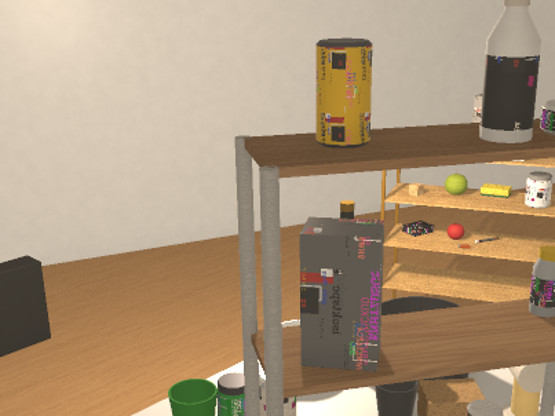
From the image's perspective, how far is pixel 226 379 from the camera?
1294 mm

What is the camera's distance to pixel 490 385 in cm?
144.7

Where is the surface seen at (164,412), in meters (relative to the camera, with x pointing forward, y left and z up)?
(1.379, 0.208, -0.377)

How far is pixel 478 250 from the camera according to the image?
262.6cm

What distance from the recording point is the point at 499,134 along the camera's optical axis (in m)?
0.915

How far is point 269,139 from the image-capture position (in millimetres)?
956

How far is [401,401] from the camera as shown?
1.264 meters

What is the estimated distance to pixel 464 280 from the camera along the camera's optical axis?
9.148ft

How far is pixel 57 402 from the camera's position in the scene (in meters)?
2.656

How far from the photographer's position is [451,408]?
1.269 m

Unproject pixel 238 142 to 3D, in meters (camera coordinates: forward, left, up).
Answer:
(0.966, 0.049, 0.083)

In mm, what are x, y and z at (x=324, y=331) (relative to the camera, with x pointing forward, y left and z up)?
(936, -58, -154)
